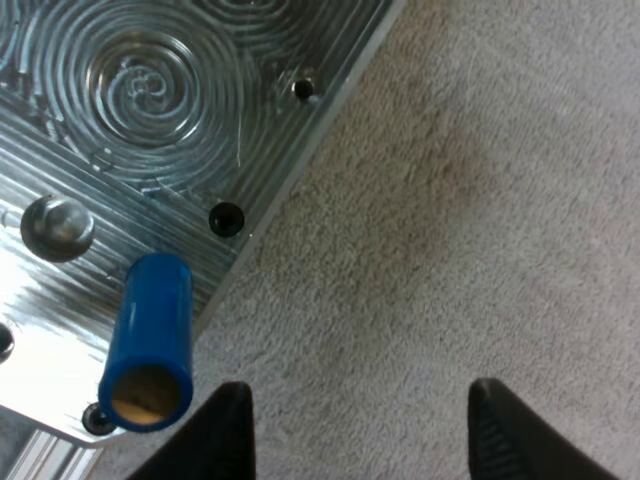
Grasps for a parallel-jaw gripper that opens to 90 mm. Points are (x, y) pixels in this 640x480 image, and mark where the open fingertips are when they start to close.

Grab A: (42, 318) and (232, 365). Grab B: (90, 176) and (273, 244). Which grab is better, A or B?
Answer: A

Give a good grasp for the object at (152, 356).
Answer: [[65, 299], [227, 347]]

